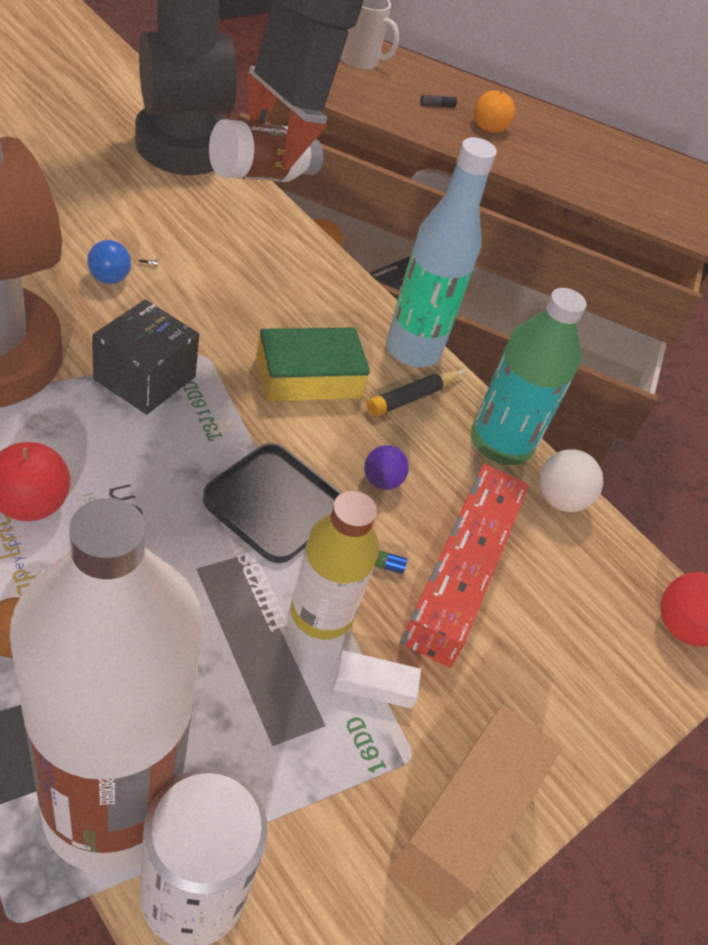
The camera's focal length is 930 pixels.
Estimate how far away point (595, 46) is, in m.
2.91
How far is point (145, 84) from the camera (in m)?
1.03
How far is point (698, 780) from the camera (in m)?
1.59
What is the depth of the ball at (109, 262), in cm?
86.8
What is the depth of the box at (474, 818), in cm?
60.9
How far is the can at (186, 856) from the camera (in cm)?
48.5
